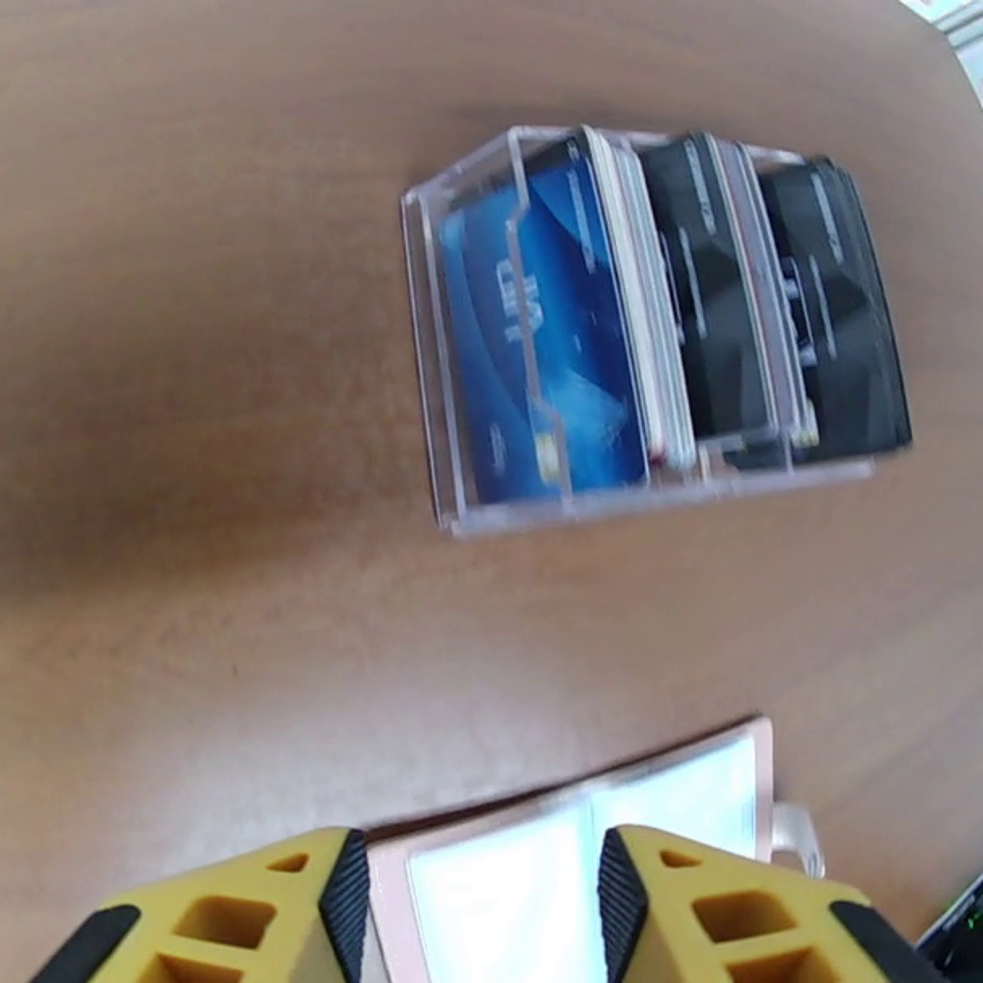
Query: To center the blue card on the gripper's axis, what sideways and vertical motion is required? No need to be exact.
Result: That's 2 centimetres to the right and 6 centimetres up.
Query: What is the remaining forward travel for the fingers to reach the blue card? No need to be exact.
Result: Around 11 centimetres to go.
